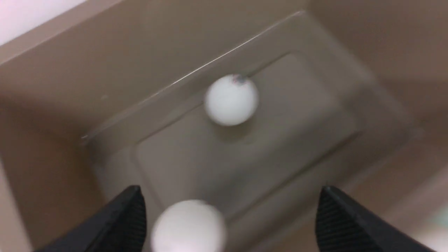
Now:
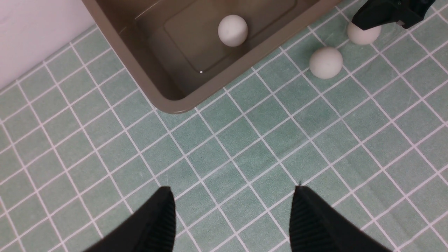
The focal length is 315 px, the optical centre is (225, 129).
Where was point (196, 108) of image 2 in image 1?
out of view
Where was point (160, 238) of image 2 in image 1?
on the gripper
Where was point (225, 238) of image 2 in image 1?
out of view
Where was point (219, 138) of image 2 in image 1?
out of view
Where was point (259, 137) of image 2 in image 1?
out of view
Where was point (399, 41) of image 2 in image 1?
out of view
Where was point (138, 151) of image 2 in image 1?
out of view
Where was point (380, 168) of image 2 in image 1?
out of view
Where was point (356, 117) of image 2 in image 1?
out of view
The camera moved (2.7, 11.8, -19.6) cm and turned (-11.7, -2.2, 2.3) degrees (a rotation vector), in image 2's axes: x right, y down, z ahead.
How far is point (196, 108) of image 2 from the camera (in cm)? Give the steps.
Same point in image 1: out of view, so can't triangulate
Depth by eye ≈ 42.8 cm
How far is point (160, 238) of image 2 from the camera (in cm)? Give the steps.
Same point in image 1: it moves with the camera, so can't triangulate
Depth by eye ≈ 9.6 cm
